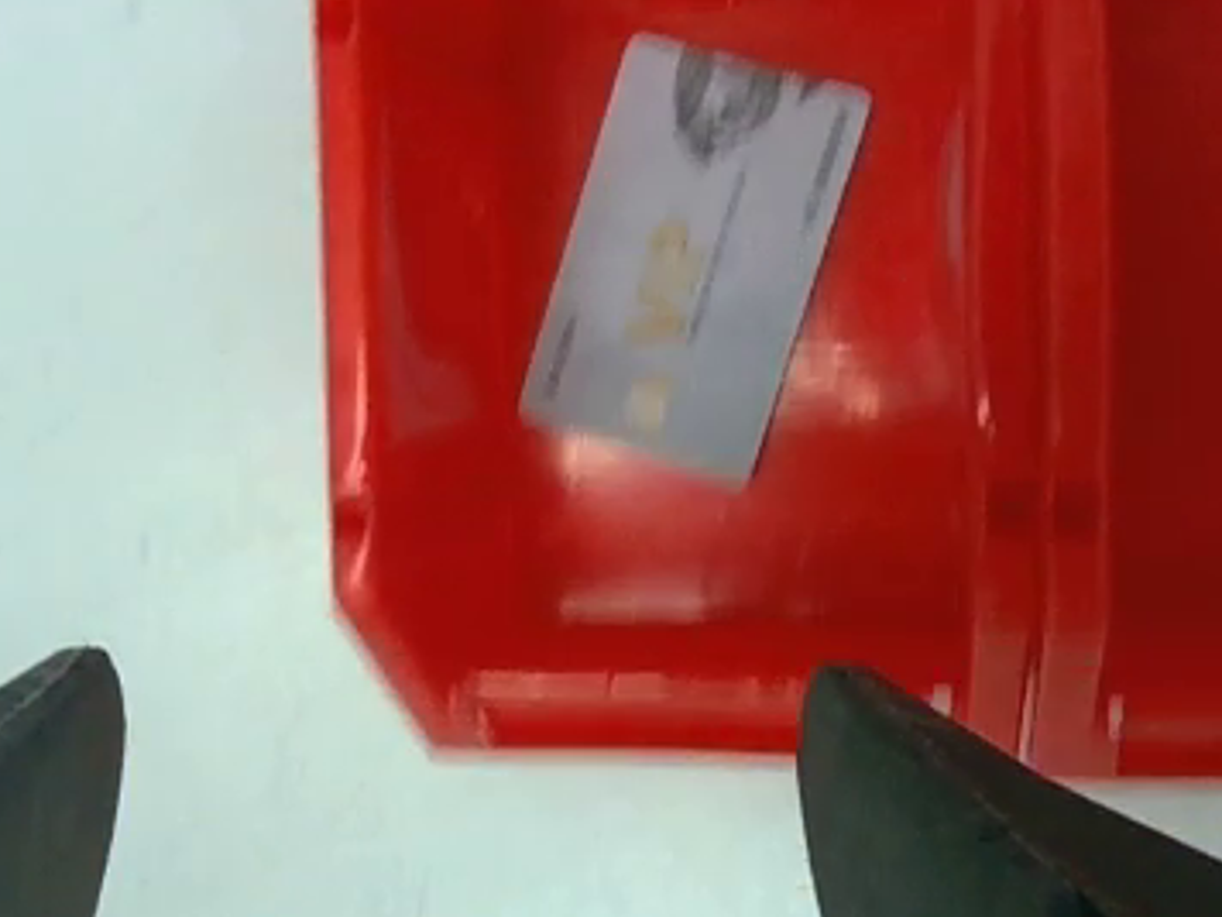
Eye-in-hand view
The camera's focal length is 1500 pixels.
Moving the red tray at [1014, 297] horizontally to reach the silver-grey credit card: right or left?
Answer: left
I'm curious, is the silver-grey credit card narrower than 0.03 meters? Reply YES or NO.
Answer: NO
